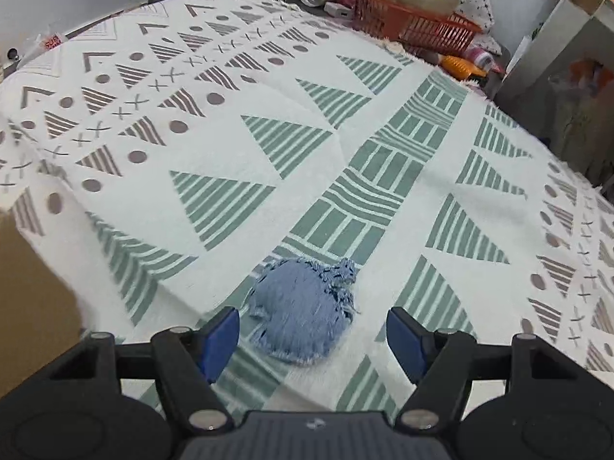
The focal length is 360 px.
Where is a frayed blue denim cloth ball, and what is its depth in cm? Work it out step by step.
Location: (304, 312)
Opposite edges: (246, 308), (355, 313)
Span in the image = √((355 - 246)² + (313 - 308)²) = 109 px
Physical span ≈ 5.8 cm
Distance = focal length × physical span / span in the image = 360 × 5.8 / 109 = 19.2 cm
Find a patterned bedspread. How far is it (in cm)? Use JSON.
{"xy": [270, 98], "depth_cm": 31.5}
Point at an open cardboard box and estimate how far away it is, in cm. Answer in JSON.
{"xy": [12, 292], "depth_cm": 10.4}
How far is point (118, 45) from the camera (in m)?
0.328
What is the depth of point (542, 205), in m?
0.309
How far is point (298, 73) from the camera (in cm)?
34.7
